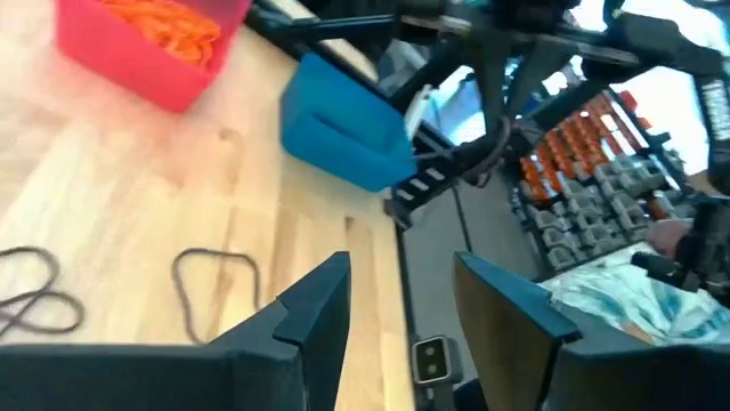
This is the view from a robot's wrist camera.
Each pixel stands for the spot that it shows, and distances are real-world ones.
spatial distance point (614,154) to point (383,265): 136.3 inches
point (619,273) observed depth: 76.8 inches
point (240,276) depth: 12.7 inches
which nearer point (614,154) or point (639,23): point (639,23)
depth to point (656,136): 118.9 inches
closer: point (200,162) or point (383,265): point (200,162)
